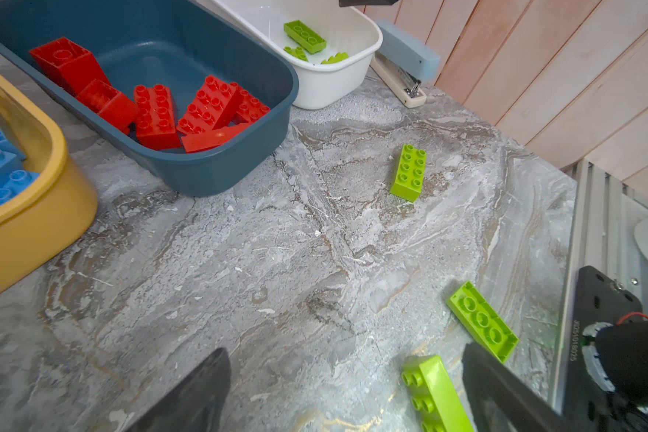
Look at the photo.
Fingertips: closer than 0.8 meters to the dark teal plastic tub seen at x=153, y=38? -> Yes
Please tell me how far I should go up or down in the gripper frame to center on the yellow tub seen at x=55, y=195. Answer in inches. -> 1.1 up
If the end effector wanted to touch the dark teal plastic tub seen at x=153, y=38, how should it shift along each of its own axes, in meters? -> 0.235 left, 0.136 up and 0.310 forward
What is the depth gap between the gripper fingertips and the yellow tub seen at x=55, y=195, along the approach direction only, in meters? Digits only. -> 0.090
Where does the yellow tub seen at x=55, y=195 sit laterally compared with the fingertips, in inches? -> 7.3 left
